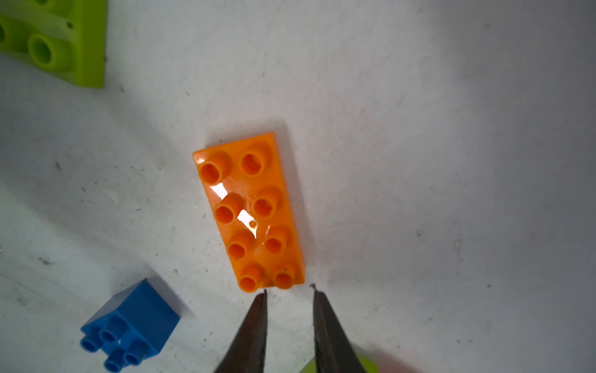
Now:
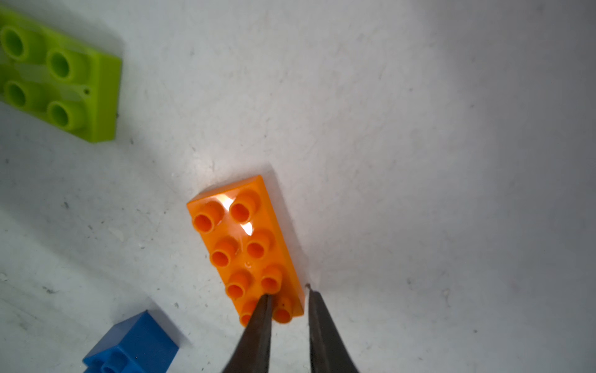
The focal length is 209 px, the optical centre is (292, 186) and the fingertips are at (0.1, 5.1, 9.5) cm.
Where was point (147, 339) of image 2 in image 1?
[147, 309]
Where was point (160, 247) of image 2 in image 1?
[156, 208]
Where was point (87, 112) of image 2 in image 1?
[71, 49]
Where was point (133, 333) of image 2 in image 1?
[131, 300]
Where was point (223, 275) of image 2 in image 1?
[224, 235]
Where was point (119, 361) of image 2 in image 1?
[117, 327]
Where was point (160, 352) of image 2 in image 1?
[160, 322]
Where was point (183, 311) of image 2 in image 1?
[183, 278]
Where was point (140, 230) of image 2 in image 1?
[135, 189]
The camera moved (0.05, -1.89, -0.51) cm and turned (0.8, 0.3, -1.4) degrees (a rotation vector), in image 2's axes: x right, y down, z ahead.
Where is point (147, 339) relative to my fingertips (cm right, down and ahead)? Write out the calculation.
In image 1: (147, 309)
Lens distortion: small
Without the rotation = (147, 309) rotated by (-0.8, -0.3, 1.4) degrees = (141, 310)
Parallax in y = 310 - 339 = -29 px
Pixels from centre = 310 - 186 = 124 px
Depth = (focal length * move down - pixels from centre * move ahead) / parallax = (209 * (-1.89) - 124 * (-0.51)) / (-29) = (-395.01 - (-63.24)) / (-29) = -331.77 / (-29) = 11.4 cm
Right of the camera ~ -7.9 cm
Down from the camera ~ 7.8 cm
Offset = (right, down, depth) - fingertips = (-7.9, 7.8, 11.4) - (0.1, 5.1, 9.5) = (-8.0, 2.7, 1.9) cm
Between the fingers? no
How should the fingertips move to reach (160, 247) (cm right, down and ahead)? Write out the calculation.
In image 1: (156, 208)
Lens distortion: small
Without the rotation = (156, 208) rotated by (-0.8, -0.3, 1.4) degrees = (154, 208)
Parallax in y = 208 - 247 = -39 px
Pixels from centre = 208 - 186 = 22 px
Depth = (focal length * move down - pixels from centre * move ahead) / parallax = (209 * (-1.89) - 22 * (-0.51)) / (-39) = (-395.01 - (-11.22)) / (-39) = -383.79 / (-39) = 9.8 cm
Right of the camera ~ -6.2 cm
Down from the camera ~ 2.7 cm
Offset = (right, down, depth) - fingertips = (-6.2, 2.7, 9.8) - (0.1, 5.1, 9.5) = (-6.3, -2.4, 0.3) cm
Between the fingers? no
